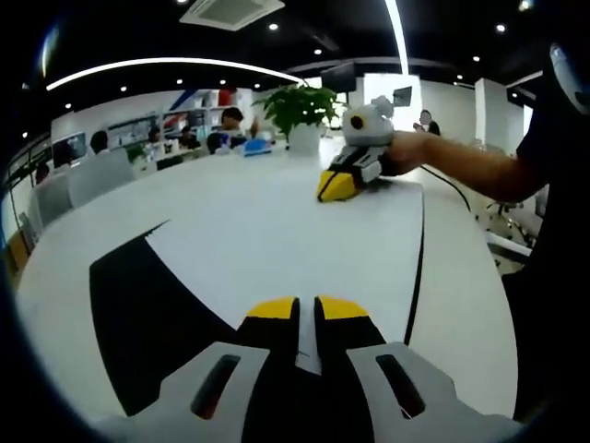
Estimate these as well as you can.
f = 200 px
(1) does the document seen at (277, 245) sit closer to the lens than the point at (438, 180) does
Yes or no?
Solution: Yes.
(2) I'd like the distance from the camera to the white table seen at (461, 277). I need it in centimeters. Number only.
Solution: 12.4
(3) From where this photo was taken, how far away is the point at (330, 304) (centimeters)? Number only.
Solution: 10.1
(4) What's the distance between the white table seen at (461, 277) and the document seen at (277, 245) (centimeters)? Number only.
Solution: 17.8
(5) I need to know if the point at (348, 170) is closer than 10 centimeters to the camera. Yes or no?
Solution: No.
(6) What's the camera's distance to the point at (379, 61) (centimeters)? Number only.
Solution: 344.1
